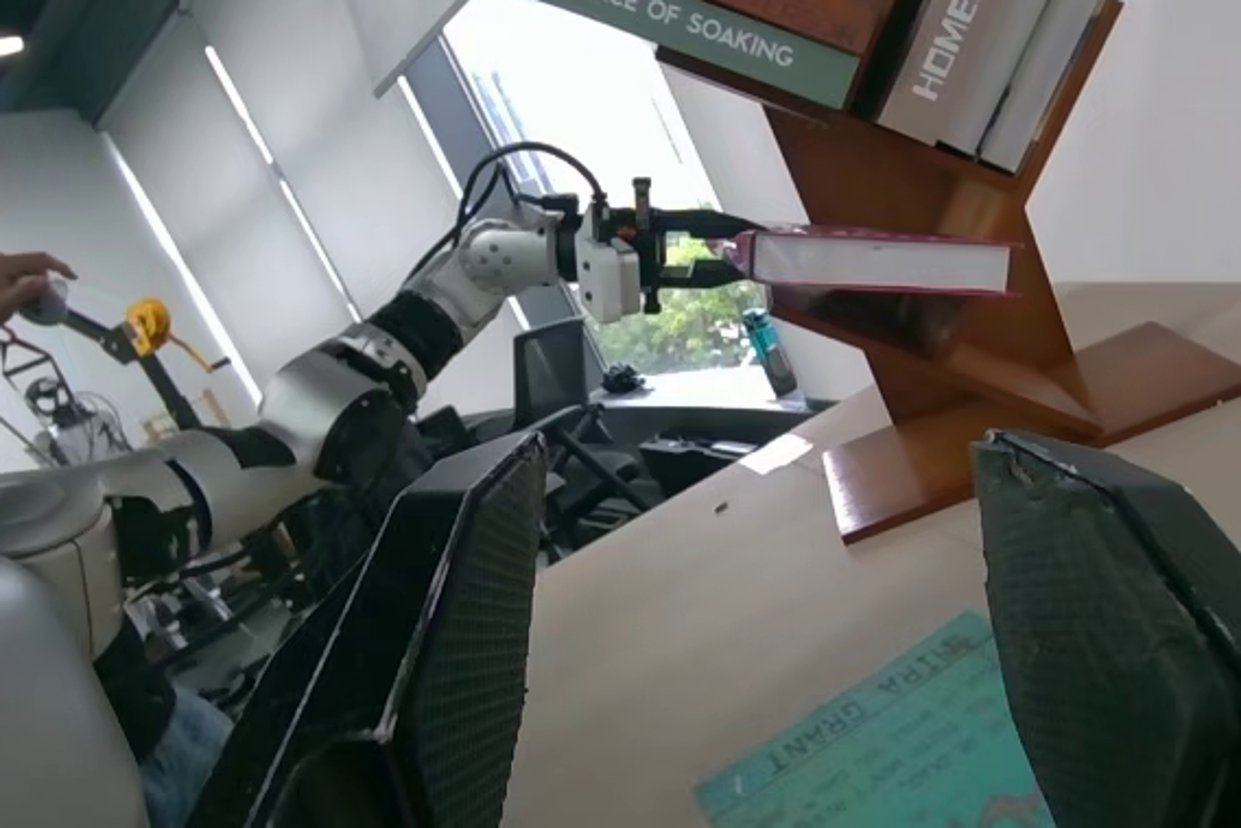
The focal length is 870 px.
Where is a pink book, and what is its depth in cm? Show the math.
Position in the image: (800, 254)
Endpoints: (865, 288), (868, 229)
Span in the image = sqrt((868 - 865)^2 + (288 - 229)^2) = 59 px
Real span ≈ 3.5 cm
Distance from the camera = focal length * real span / span in the image = 870 * 3.5 / 59 = 51.6 cm
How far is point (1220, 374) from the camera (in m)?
0.561
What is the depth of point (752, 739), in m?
0.464
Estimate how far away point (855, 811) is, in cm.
34.3
